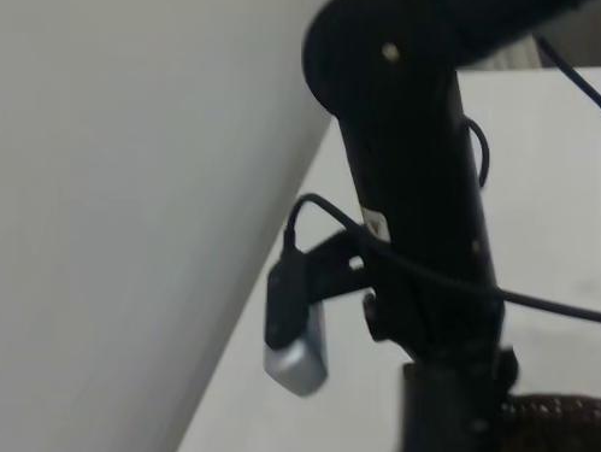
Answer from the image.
From where this photo was taken, how far away is the spot at 502,151 (cm)? Answer in a sentence. Answer: It's 80.0cm away.
Which object, the spot at 139,451 or the spot at 269,45, has more distance to the camera? Answer in a sentence. Answer: It would be the spot at 269,45.
How far away from the viewer does the spot at 259,317 sit (cm)? Answer in a sentence. Answer: It's about 81.8cm away.
Is the camera more than 200cm away from the spot at 108,392? Reply YES or NO. Answer: NO.
Range to the spot at 157,118 (cm)? Tell me briefly. Answer: Depth: 78.8cm.
Tell me the distance from the viewpoint to the spot at 312,398. Report lengths in cm. Tell me briefly. Answer: About 74.0cm.
